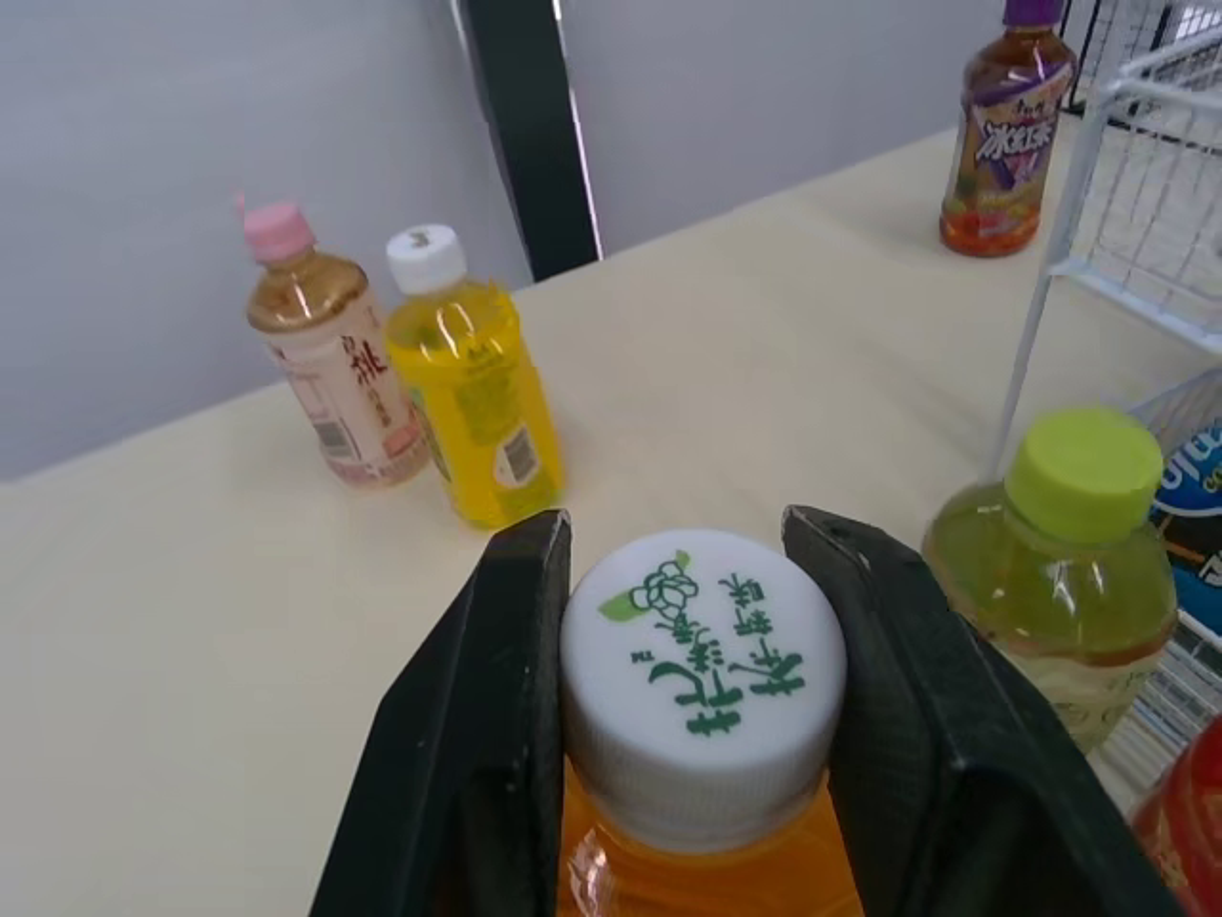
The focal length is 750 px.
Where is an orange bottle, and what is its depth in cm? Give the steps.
Pixel: (1016, 81)
Edge pixels: (962, 115), (1053, 136)
Size in the image = sqrt((1053 - 962)^2 + (136 - 115)^2) = 93 px
True size: about 5.6 cm
Distance = focal length * true size / size in the image = 750 * 5.6 / 93 = 45.2 cm
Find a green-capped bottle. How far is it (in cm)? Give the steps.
Pixel: (1051, 558)
Edge pixels: (1008, 473), (1163, 644)
Size in the image = sqrt((1163 - 1008)^2 + (644 - 473)^2) = 231 px
True size: about 5.7 cm
Distance = focal length * true size / size in the image = 750 * 5.7 / 231 = 18.5 cm
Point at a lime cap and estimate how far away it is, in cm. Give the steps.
Pixel: (1083, 476)
Edge pixels: (1059, 537), (1110, 410)
Size in the image = sqrt((1110 - 1059)^2 + (537 - 410)^2) = 137 px
True size: about 3.3 cm
Distance = focal length * true size / size in the image = 750 * 3.3 / 137 = 18.1 cm
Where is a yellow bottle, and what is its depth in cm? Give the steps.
Pixel: (455, 344)
Edge pixels: (411, 397), (526, 347)
Size in the image = sqrt((526 - 411)^2 + (397 - 347)^2) = 125 px
True size: about 5.5 cm
Distance = focal length * true size / size in the image = 750 * 5.5 / 125 = 33.0 cm
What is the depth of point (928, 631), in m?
0.067
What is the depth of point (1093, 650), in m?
0.182
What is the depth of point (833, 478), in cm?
38.3
